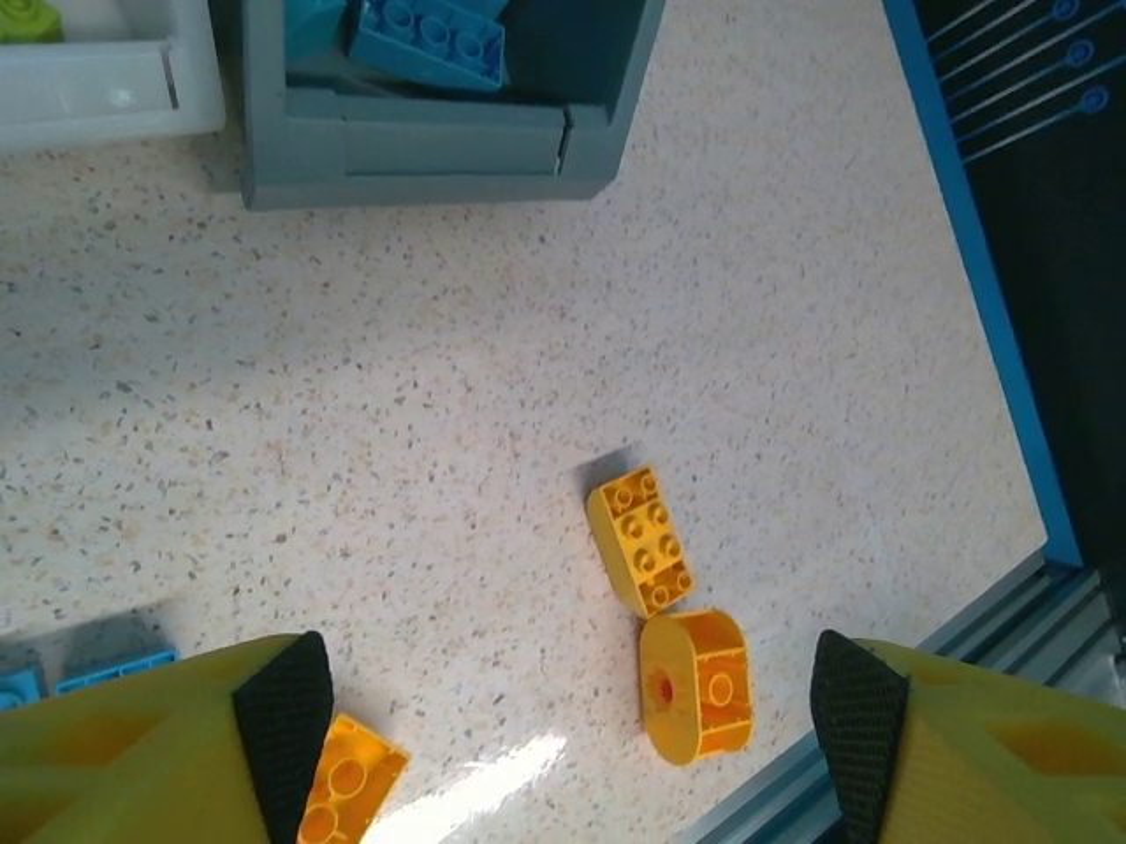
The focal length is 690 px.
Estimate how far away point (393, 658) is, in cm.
26.4
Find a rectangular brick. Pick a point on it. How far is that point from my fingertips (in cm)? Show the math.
Where the fingertips would meet: at (572, 672), depth ≈ 9.3 cm
Rectangular brick: at (641, 538), depth ≈ 30.8 cm
Forward = object depth − fingertip depth = 30.8 − 9.3 = 21.5 cm
Right of the fingertips ≈ 3.4 cm
Down from the fingertips ≈ 1.9 cm
Straight-line distance = √(forward² + right² + down²) = √(21.5² + 3.4² + 1.9²) = 21.8 cm
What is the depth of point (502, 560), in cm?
29.5
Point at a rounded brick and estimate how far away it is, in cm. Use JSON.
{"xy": [695, 660], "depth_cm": 28.6}
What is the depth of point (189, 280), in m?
0.249
